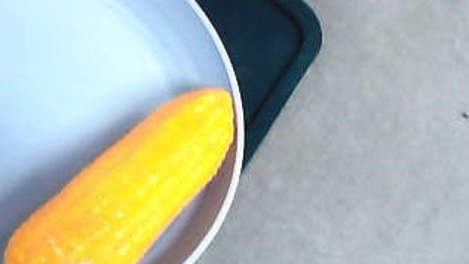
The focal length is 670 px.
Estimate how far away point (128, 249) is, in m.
0.296
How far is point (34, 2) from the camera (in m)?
0.339
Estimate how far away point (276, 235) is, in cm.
36.6
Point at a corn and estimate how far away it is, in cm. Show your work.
Position in the image: (86, 238)
Edge pixels: (89, 164), (160, 235)
Size in pixels = √((160 − 89)² + (235 − 164)²) = 100 px
True size ≈ 4.4 cm
Distance from the camera = focal length × true size ÷ size in pixels = 670 × 4.4 ÷ 100 = 29.5 cm
